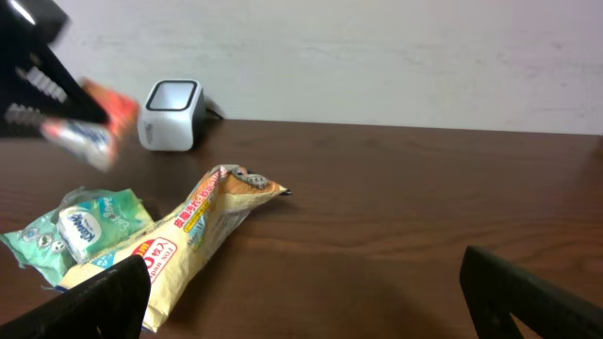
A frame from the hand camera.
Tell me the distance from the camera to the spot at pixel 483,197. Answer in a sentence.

The spot at pixel 483,197 appears at a camera distance of 0.408m.

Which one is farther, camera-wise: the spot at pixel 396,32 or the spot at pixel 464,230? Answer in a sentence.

Between the spot at pixel 396,32 and the spot at pixel 464,230, the greater distance from the camera belongs to the spot at pixel 396,32.

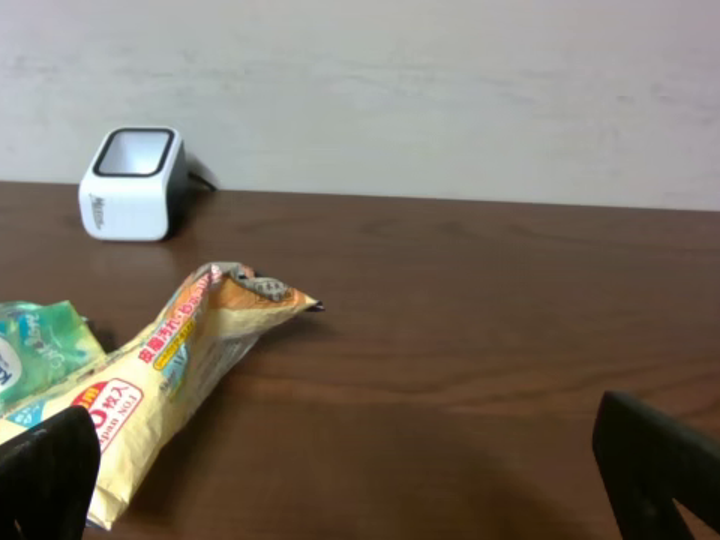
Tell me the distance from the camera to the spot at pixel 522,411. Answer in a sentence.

The spot at pixel 522,411 appears at a camera distance of 0.320m.

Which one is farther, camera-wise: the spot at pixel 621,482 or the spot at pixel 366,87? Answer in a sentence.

Between the spot at pixel 621,482 and the spot at pixel 366,87, the greater distance from the camera belongs to the spot at pixel 366,87.

